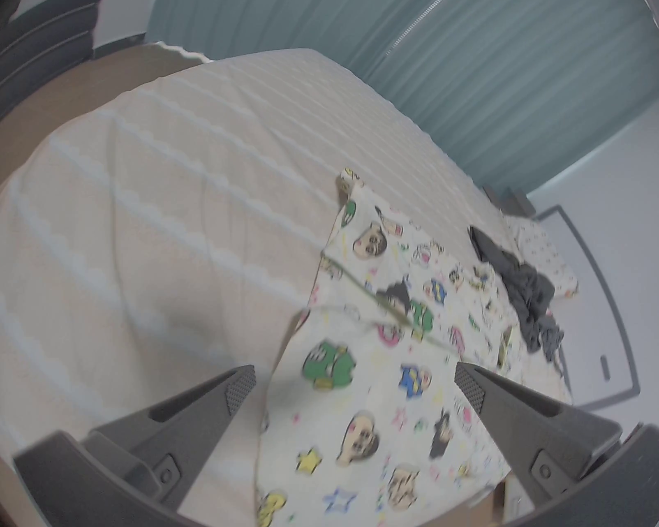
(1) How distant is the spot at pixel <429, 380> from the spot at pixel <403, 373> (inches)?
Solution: ~1.9 inches
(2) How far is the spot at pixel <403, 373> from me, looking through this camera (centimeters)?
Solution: ~21.0 centimeters
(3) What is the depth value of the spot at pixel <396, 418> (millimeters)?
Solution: ~181 millimeters
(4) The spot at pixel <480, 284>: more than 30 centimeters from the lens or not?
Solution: yes
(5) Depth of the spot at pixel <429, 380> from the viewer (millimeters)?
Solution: ~224 millimeters
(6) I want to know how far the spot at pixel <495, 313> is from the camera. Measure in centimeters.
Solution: ~41.3 centimeters
